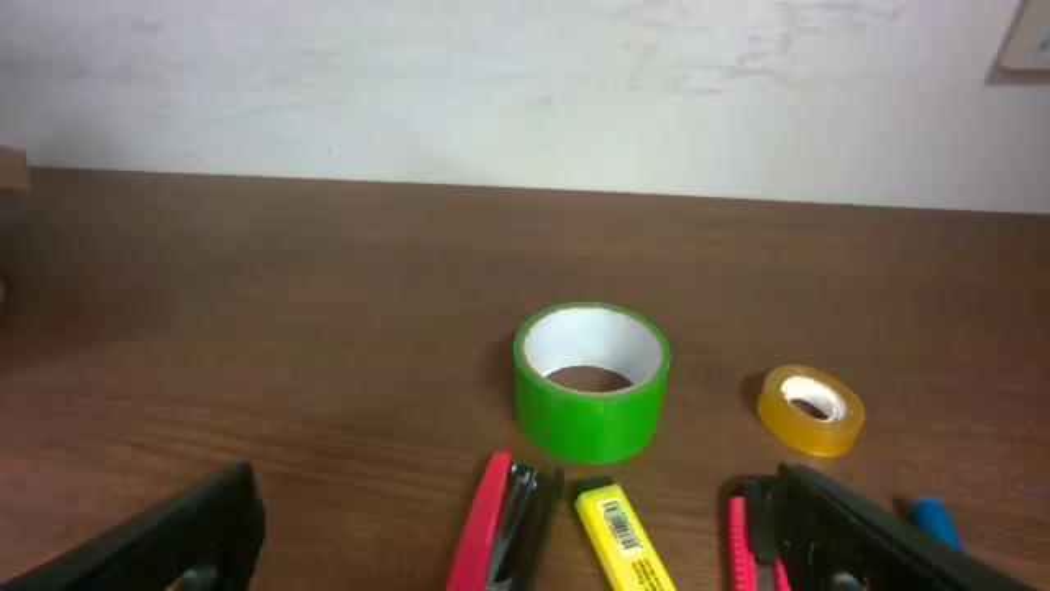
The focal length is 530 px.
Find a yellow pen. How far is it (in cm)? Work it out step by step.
Location: (632, 565)
Edge pixels: (598, 552), (641, 529)
Apparent span = √((641 - 598)² + (552 - 529)²) = 49 px
True span ≈ 2.3 cm
Depth = focal length · true span / apparent span = 530 · 2.3 / 49 = 24.9 cm
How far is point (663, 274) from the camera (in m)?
0.461
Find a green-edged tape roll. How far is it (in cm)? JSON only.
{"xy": [593, 427], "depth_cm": 27.9}
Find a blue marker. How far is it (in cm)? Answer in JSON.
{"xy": [931, 517], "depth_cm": 25.2}
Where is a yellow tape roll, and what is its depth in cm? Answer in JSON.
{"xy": [799, 388], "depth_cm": 32.4}
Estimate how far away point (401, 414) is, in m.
0.331
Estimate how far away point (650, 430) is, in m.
0.301
